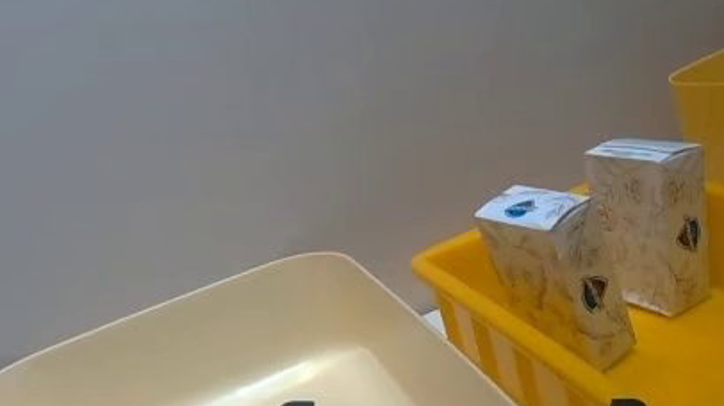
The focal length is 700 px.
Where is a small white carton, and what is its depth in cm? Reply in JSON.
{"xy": [541, 234], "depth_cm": 34.8}
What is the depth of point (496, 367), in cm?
37.8
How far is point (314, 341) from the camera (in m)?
0.485
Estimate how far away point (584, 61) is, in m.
0.521
